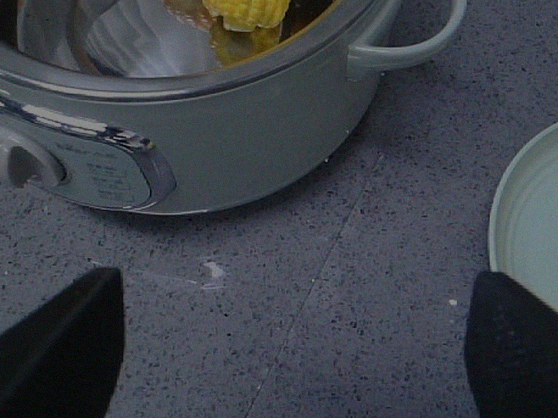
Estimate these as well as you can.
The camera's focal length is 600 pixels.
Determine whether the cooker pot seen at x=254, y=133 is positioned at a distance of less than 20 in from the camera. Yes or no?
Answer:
Yes.
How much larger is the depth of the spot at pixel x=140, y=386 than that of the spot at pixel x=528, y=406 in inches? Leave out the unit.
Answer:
9.0
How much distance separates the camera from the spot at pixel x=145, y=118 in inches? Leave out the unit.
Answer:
9.6
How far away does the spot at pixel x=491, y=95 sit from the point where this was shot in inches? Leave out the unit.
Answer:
15.6
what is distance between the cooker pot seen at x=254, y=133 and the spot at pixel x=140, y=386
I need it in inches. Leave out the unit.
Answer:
5.9
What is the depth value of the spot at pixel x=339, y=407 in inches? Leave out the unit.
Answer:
12.6
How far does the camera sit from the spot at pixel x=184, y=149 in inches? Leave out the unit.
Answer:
10.4
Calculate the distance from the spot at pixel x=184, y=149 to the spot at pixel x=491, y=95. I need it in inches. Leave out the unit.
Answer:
9.1
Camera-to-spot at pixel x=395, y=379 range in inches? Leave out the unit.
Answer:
12.8
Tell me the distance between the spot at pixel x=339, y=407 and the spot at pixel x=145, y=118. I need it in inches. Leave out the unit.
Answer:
7.0
